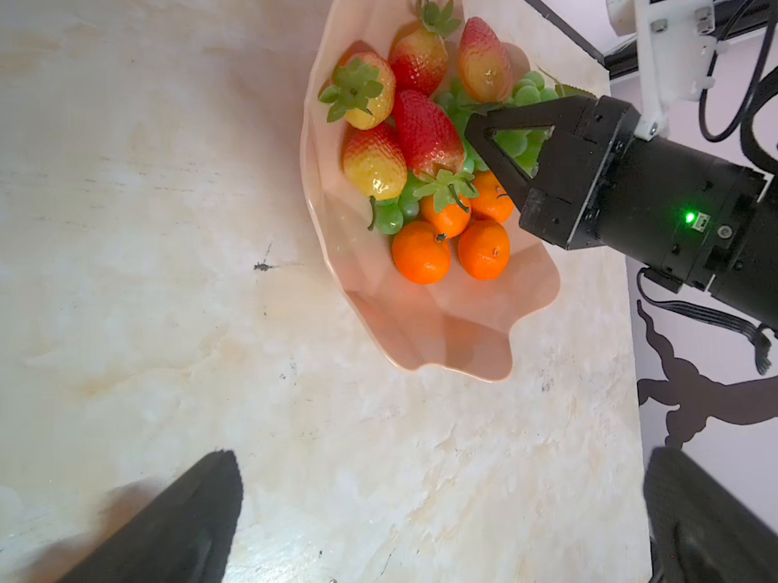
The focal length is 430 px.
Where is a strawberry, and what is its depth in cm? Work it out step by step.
Pixel: (417, 49)
Opposite edges: (397, 34), (446, 49)
Span in the image = sqrt((446 - 397)^2 + (49 - 34)^2) = 51 px
True span ≈ 3.3 cm
Depth = focal length * true span / span in the image = 430 * 3.3 / 51 = 27.8 cm
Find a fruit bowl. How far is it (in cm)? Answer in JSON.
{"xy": [447, 322], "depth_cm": 30.4}
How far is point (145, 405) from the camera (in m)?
0.19
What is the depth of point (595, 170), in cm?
19.0
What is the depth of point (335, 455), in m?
0.26
